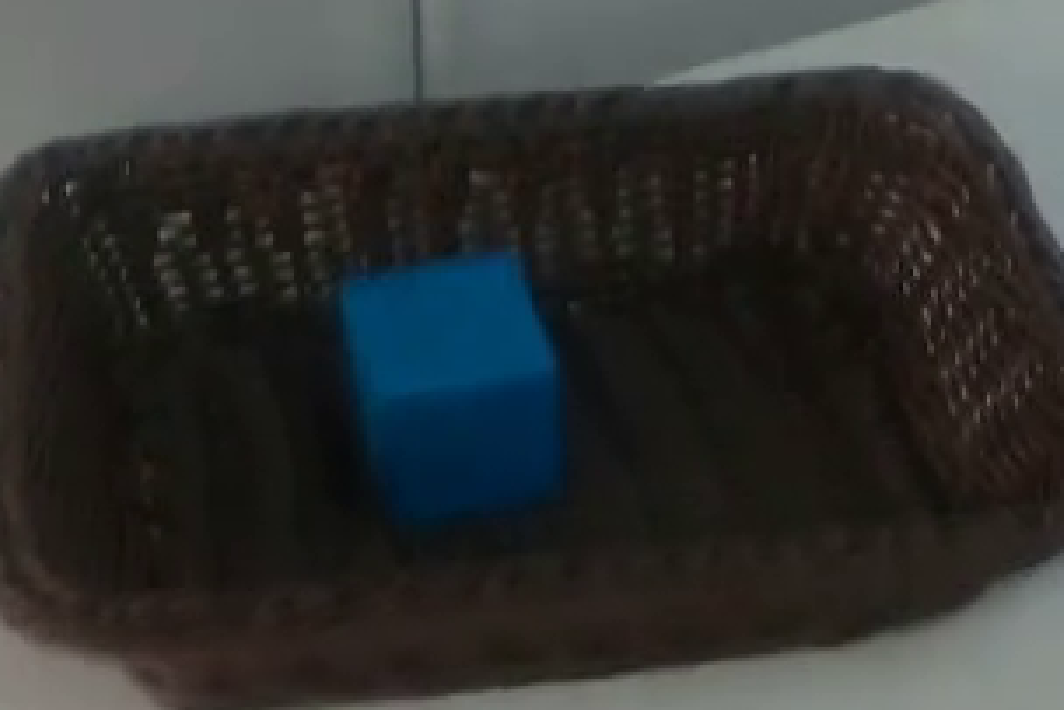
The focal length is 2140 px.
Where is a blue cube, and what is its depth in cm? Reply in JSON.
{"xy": [453, 386], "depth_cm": 55.3}
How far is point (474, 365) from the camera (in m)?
0.557
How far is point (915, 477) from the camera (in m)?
0.608
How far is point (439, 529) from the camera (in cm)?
58.9
